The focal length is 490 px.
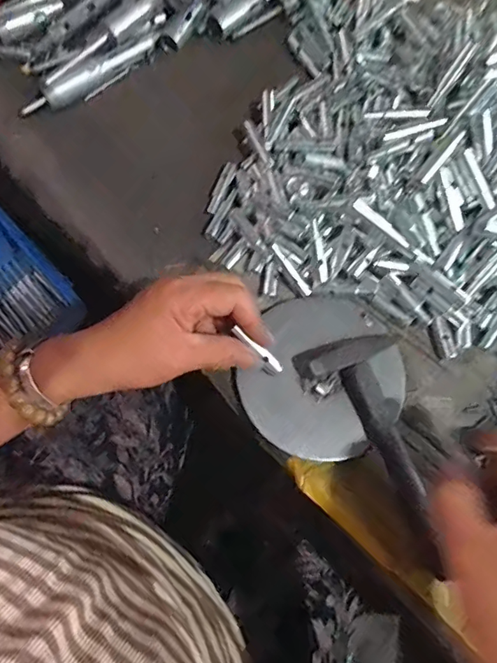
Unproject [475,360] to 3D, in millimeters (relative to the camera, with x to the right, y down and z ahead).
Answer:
(183, 23, 409)

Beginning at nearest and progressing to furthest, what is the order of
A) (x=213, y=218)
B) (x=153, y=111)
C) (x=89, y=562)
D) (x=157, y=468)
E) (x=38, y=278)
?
1. (x=89, y=562)
2. (x=213, y=218)
3. (x=153, y=111)
4. (x=157, y=468)
5. (x=38, y=278)

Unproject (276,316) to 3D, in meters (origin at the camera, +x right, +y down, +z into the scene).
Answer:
(0.021, -0.012, 0.395)

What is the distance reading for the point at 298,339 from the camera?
0.390 metres

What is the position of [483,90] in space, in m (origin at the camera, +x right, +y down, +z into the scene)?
(0.177, -0.183, 0.382)

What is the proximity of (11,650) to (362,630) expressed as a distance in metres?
0.809

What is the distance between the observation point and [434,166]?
388 mm

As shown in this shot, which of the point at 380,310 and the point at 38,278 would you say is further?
the point at 38,278

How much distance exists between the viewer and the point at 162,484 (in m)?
0.566

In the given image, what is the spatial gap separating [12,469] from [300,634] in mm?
330

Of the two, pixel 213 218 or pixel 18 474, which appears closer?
pixel 213 218

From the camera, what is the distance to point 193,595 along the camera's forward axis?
1.417 feet

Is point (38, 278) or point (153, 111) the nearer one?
point (153, 111)

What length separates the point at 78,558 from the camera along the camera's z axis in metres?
0.323

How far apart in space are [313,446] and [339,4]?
1.363 ft

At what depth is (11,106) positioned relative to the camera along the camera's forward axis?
432mm

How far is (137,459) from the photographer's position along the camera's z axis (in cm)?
53.0

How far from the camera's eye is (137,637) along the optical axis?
0.960ft

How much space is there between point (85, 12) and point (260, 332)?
357mm

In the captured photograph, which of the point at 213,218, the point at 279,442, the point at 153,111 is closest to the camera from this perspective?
the point at 279,442

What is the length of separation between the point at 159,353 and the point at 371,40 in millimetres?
360

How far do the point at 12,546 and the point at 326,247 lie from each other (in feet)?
1.036

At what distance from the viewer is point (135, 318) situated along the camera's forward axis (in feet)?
1.076
